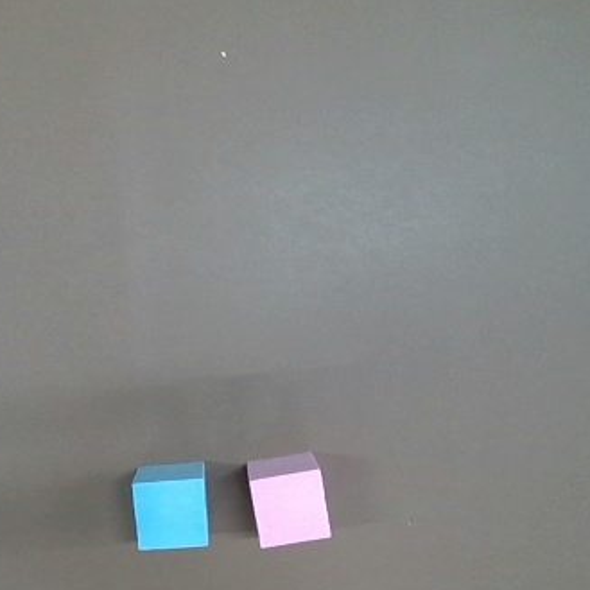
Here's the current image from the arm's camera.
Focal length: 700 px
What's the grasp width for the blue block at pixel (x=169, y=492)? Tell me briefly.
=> Probably around 61 millimeters.
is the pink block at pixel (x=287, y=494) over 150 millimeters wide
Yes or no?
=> No.
